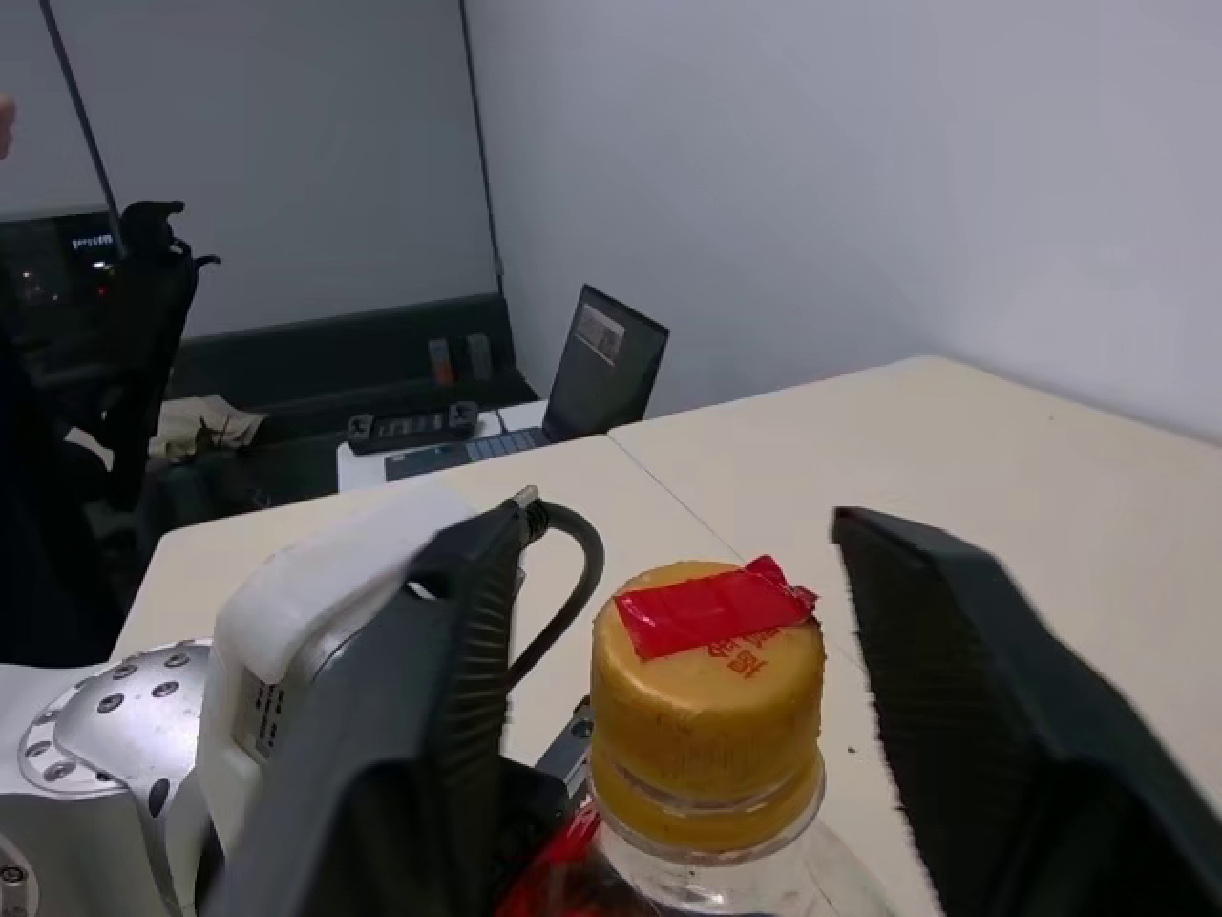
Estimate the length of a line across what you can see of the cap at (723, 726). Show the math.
Actual size ≈ 2.7 cm
Opposite edges: (597, 724), (818, 729)
Size in pixels = √((818 - 597)² + (729 - 724)²) = 221 px
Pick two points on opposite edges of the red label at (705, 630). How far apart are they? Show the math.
Actual size ≈ 2.4 cm
Opposite edges: (634, 649), (815, 601)
Size in pixels = √((815 - 634)² + (649 - 601)²) = 187 px
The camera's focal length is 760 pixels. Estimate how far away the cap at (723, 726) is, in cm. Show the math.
Depth = focal length · actual size / size in pixels = 760 · 2.7 / 221 = 9.3 cm
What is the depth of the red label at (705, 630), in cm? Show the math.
Depth = focal length · actual size / size in pixels = 760 · 2.4 / 187 = 9.8 cm
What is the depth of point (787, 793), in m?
0.090
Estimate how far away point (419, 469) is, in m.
1.031
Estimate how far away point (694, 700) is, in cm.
8.4
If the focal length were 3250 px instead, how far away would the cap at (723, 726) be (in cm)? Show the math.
Depth = focal length · actual size / size in pixels = 3250 · 2.7 / 221 = 39.7 cm
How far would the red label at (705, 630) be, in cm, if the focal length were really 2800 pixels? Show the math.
Depth = focal length · actual size / size in pixels = 2800 · 2.4 / 187 = 35.9 cm
